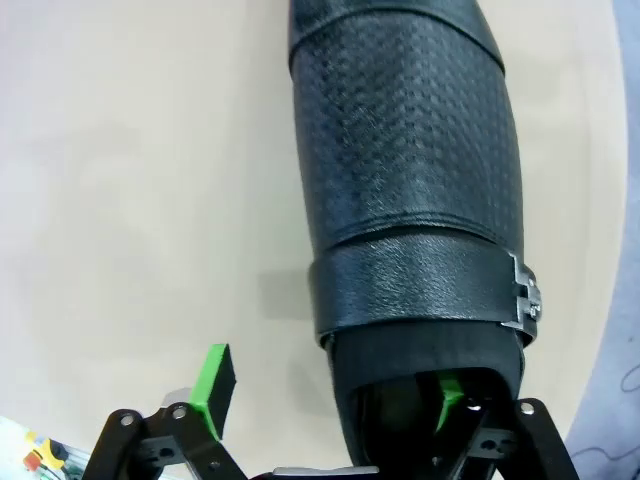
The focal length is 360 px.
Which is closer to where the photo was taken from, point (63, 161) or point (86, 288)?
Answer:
point (63, 161)
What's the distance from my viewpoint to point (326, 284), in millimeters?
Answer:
105
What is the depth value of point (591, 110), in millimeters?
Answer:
134
